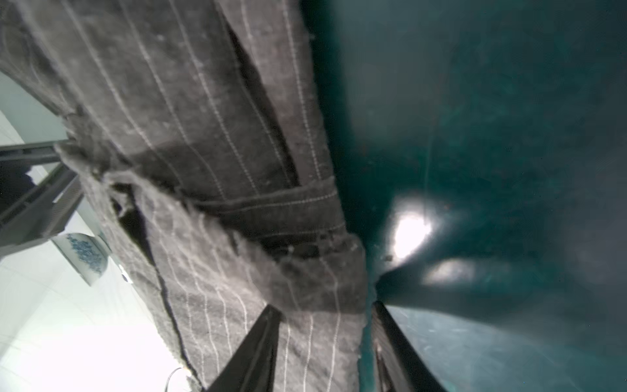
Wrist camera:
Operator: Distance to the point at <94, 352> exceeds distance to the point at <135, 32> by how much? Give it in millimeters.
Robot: Approximately 507 mm.
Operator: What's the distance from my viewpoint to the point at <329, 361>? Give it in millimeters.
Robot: Approximately 93 mm.
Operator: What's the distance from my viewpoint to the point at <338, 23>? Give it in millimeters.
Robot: Approximately 61 mm.
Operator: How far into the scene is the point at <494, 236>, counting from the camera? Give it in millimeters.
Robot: Approximately 63 mm.
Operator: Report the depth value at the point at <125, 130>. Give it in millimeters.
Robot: Approximately 69 mm.
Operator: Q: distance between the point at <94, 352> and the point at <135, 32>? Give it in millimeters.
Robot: Approximately 847 mm.
